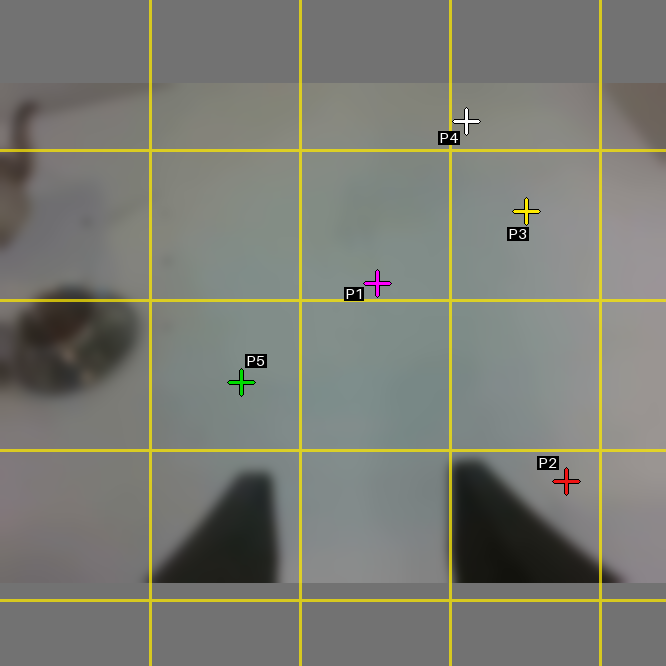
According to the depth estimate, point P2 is 27.0 cm from the camera.
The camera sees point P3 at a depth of 37.8 cm.
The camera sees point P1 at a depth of 35.4 cm.
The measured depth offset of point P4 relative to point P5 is 12.1 cm.
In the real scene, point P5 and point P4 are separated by 25.4 cm, point to point.
